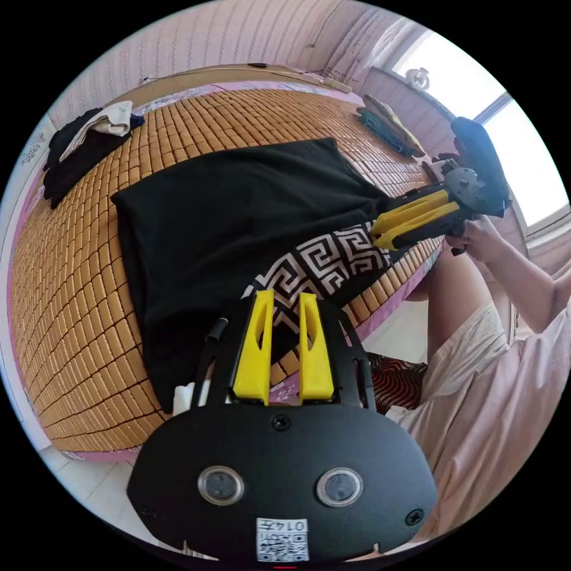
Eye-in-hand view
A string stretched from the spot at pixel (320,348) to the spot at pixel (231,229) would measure 19 cm.
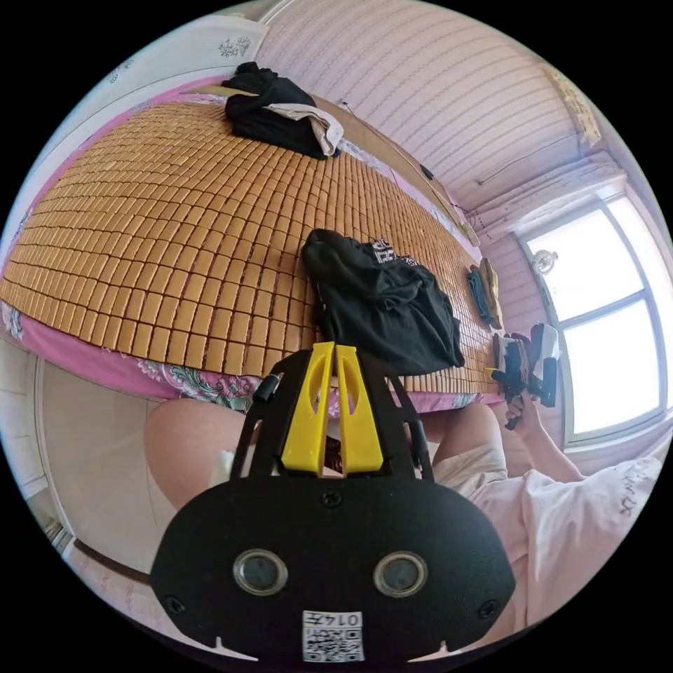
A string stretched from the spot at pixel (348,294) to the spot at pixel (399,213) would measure 53 cm.
